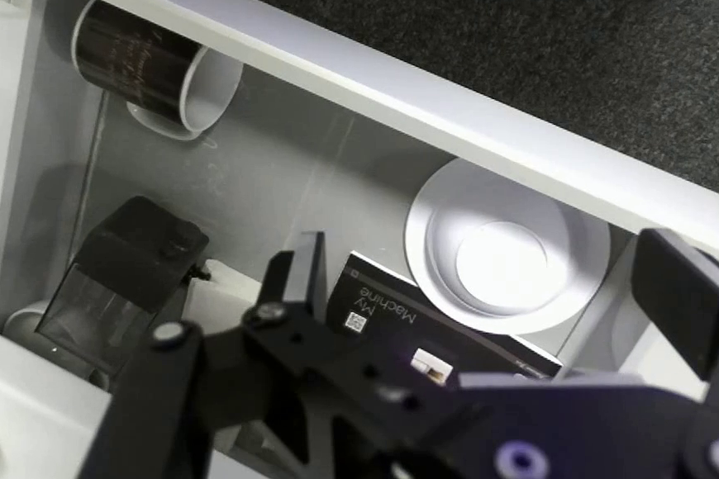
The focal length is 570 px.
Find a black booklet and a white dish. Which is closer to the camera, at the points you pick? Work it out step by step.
Black booklet: at (414, 315), depth ≈ 51.5 cm
White dish: at (507, 248), depth ≈ 45.2 cm
Depths: 45.2 < 51.5
Closer to the camera: white dish
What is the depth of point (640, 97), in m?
1.072
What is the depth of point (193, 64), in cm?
41.6
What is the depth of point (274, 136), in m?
0.506
